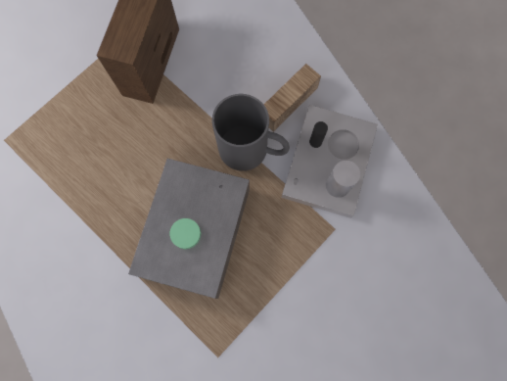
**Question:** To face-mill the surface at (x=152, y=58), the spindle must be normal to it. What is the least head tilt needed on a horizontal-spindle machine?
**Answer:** around 0°

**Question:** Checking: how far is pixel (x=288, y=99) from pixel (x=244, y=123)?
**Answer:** around 8.4cm

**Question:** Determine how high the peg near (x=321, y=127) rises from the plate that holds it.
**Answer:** around 5.6cm

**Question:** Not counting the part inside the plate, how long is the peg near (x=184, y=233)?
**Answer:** around 1.2cm

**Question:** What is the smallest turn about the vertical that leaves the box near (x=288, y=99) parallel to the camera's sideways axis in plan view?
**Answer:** around 46°

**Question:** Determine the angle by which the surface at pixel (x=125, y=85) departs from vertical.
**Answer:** around 0°

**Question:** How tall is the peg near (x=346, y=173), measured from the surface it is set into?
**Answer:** around 6.6cm

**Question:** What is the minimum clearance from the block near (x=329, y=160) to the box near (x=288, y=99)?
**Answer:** around 1.6cm

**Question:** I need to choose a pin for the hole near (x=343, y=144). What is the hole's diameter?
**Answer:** around 5.2cm

